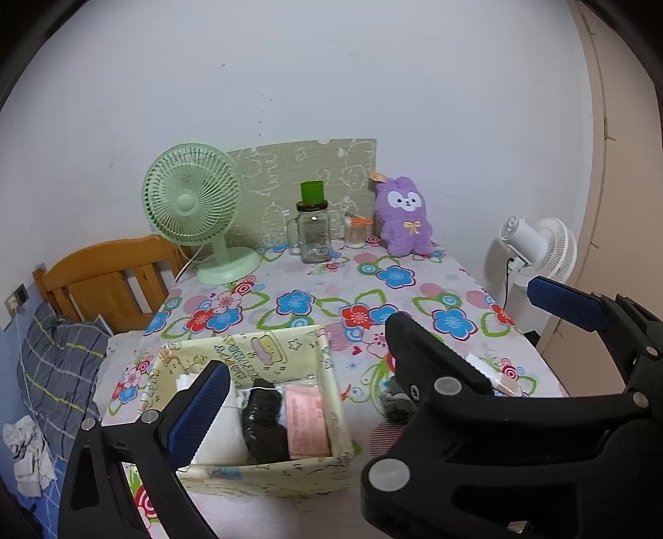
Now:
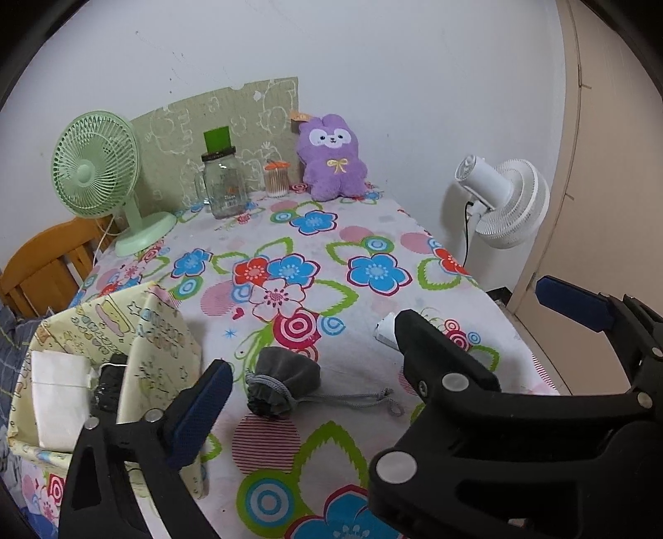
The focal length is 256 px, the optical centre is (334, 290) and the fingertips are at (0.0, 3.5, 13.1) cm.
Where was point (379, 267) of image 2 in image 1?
[454, 318]
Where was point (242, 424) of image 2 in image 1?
[376, 431]
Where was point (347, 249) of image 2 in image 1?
[428, 303]
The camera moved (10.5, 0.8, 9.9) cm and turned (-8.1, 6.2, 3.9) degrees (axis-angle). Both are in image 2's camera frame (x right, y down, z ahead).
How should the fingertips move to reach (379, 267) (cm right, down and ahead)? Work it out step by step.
Match in image 1: (454, 318)
Lens distortion: too large to triangulate
Depth by eye ≈ 33.1 cm
Right of the camera ≈ 6.0 cm
Down from the camera ≈ -3.0 cm
Offset = (right, down, depth) - fingertips = (6.0, -3.0, 33.1) - (0.0, 3.5, 13.1) = (6.0, -6.5, 20.0) cm
Would closing now pinch that exact spot? no
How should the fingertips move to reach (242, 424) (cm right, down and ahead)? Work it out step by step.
Match in image 1: (376, 431)
Lens distortion: too large to triangulate
Depth by eye ≈ 18.2 cm
Right of the camera ≈ -7.6 cm
Down from the camera ≈ 11.2 cm
Offset = (right, down, depth) - fingertips = (-7.6, 11.2, 18.2) - (0.0, 3.5, 13.1) = (-7.6, 7.7, 5.1) cm
Would closing now pinch that exact spot? no
